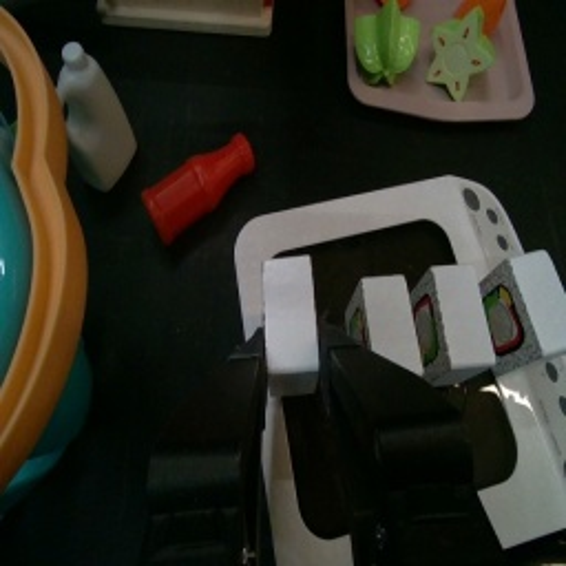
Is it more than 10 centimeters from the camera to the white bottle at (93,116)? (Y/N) Y.
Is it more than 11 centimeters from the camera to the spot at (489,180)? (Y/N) Y.
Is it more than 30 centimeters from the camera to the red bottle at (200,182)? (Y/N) N.
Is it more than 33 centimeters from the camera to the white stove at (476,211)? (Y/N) N.
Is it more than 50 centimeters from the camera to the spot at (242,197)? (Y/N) N.
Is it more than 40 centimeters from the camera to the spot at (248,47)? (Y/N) N.
